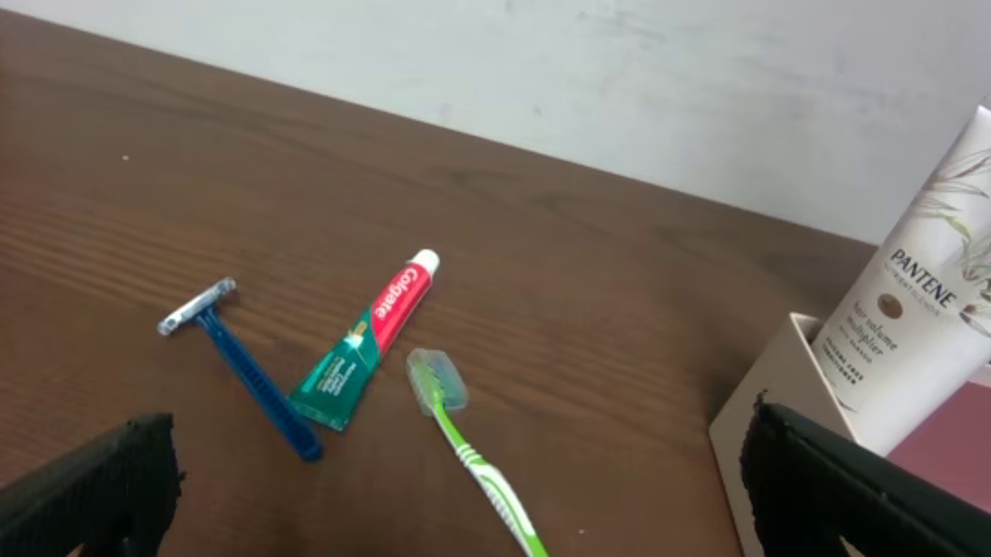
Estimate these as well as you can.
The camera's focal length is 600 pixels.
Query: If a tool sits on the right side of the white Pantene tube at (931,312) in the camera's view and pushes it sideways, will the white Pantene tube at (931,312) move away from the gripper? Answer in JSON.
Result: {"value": "no"}
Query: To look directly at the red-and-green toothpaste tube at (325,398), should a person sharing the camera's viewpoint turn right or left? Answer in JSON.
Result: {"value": "left"}
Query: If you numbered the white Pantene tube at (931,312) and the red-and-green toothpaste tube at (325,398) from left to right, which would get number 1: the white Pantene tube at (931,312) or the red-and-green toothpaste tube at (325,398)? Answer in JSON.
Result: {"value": "the red-and-green toothpaste tube"}
